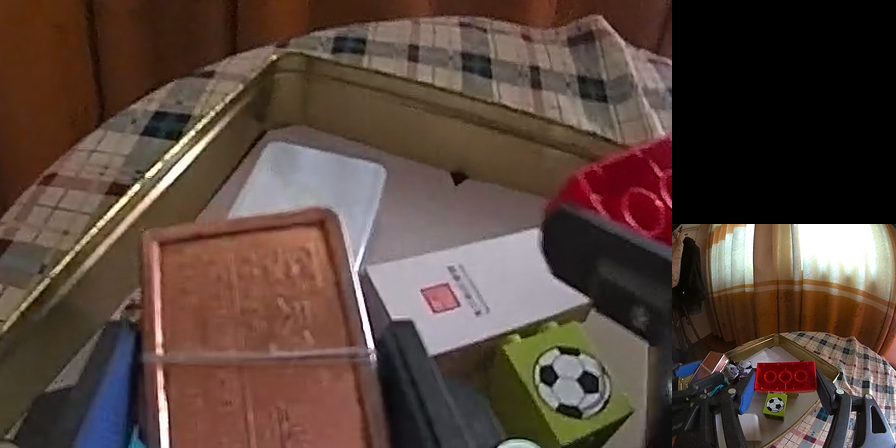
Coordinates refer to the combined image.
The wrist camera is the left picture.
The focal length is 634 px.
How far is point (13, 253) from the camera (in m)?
0.248
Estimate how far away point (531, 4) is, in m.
0.619
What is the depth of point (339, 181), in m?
0.245
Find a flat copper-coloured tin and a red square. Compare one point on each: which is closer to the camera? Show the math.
Flat copper-coloured tin: at (272, 402), depth ~ 10.3 cm
Red square: at (441, 299), depth ~ 19.9 cm
Depths: 10.3 < 19.9
Closer: flat copper-coloured tin
